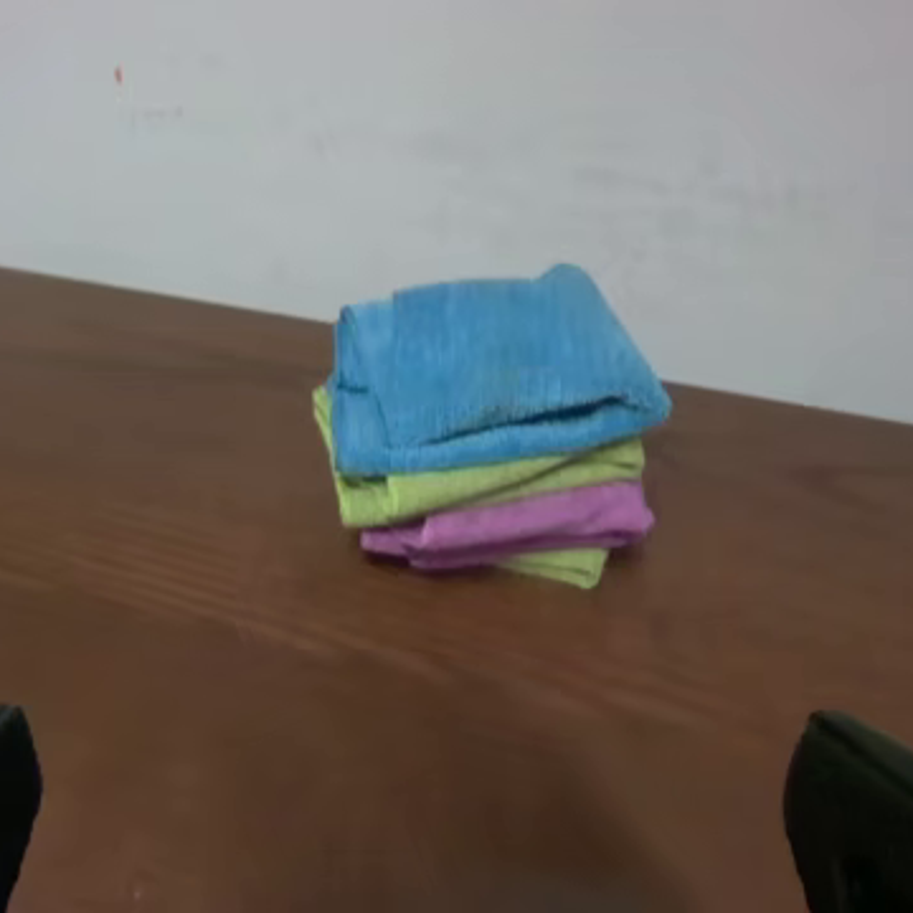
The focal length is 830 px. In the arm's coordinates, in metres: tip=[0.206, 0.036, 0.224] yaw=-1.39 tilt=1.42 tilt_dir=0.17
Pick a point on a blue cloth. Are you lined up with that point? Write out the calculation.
Blue cloth: pixel (490, 366)
Where the gripper would land if lowered vertically: below the picture
Error right in the picture ≈ 0.052 m
Error up in the picture ≈ 0.312 m
Picture right, in the arm's axes = (cos(yaw), sin(yaw)) = (cos(-1.39), sin(-1.39)) = (0.180, -0.984)
Picture up, in the arm's axes = (-sin(yaw), cos(yaw)) = (0.984, 0.180)
Move = error right * picture right + error up * picture up = 0.052 * (0.180, -0.984) + 0.312 * (0.984, 0.180) = (0.316, 0.005) m
Goal = tip + move = (0.206, 0.036) + (0.316, 0.005) = (0.522, 0.041) m
Distance to move = sqrt(0.316^2 + 0.005^2) = 0.316 m
Lined up (within 0.02 m)? 0.316 >= 0.02, so no
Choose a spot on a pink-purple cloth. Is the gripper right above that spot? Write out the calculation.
Pink-purple cloth: pixel (597, 516)
Where the gripper would land if lowered vertically: below the picture
Error right in the picture ≈ 0.116 m
Error up in the picture ≈ 0.282 m
Picture right, in the arm's axes = (cos(yaw), sin(yaw)) = (cos(-1.39), sin(-1.39)) = (0.180, -0.984)
Picture up, in the arm's axes = (-sin(yaw), cos(yaw)) = (0.984, 0.180)
Move = error right * picture right + error up * picture up = 0.116 * (0.180, -0.984) + 0.282 * (0.984, 0.180) = (0.298, -0.063) m
Goal = tip + move = (0.206, 0.036) + (0.298, -0.063) = (0.504, -0.027) m
Distance to move = sqrt(0.298^2 + (-0.063)^2) = 0.305 m
Lined up (within 0.02 m)? 0.305 >= 0.02, so no
